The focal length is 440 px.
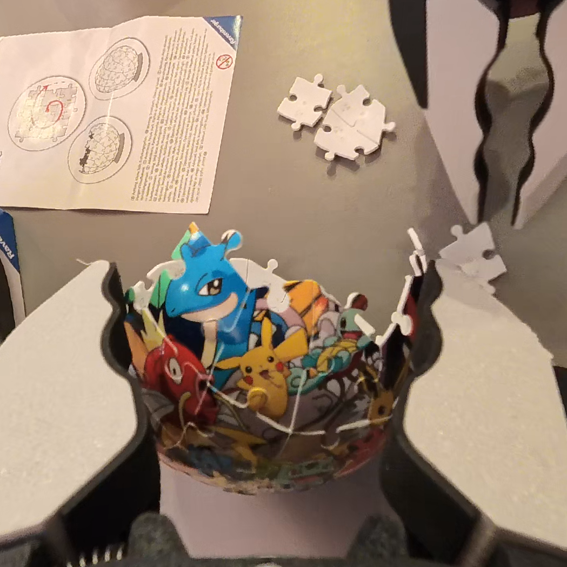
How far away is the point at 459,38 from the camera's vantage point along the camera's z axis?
16.3 centimetres

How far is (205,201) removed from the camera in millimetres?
271

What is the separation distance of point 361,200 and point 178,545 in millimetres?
219

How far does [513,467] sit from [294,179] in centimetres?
21.8

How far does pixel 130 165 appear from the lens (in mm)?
287

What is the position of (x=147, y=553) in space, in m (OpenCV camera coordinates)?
(-0.017, 0.034, 0.054)

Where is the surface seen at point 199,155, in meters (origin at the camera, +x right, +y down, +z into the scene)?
(-0.055, -0.083, 0.281)

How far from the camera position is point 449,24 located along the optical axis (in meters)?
0.16

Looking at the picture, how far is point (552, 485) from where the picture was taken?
0.07 meters

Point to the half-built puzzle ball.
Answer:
(259,378)

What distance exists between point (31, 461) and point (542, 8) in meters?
0.22

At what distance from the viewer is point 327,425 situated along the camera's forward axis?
12.5cm

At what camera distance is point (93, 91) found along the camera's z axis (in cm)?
31.3

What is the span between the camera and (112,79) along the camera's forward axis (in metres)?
0.31

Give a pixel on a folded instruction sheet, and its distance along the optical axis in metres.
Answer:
(101, 113), 0.303 metres
